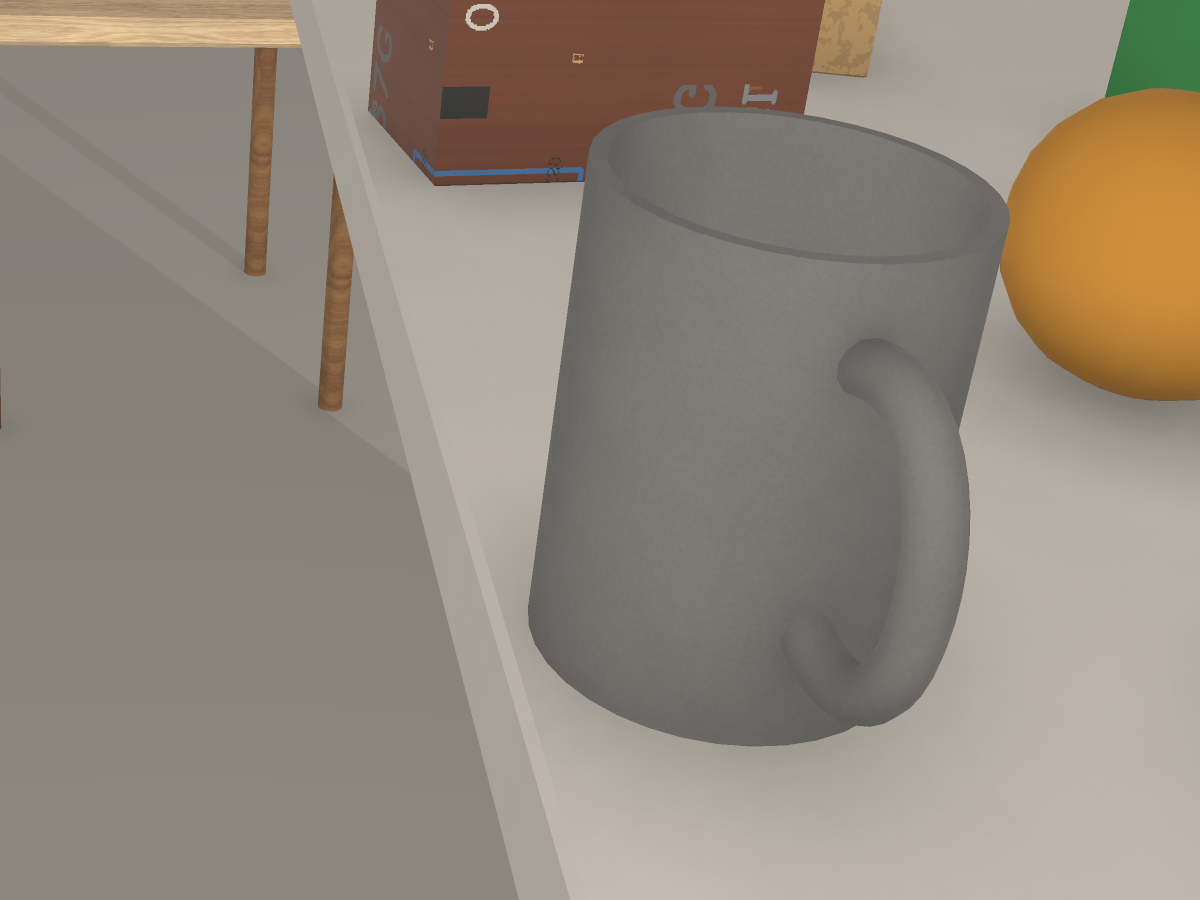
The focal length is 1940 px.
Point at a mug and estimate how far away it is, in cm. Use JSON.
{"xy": [762, 424], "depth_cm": 30.7}
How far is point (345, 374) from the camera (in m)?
2.319
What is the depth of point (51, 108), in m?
2.983
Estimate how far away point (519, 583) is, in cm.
37.3
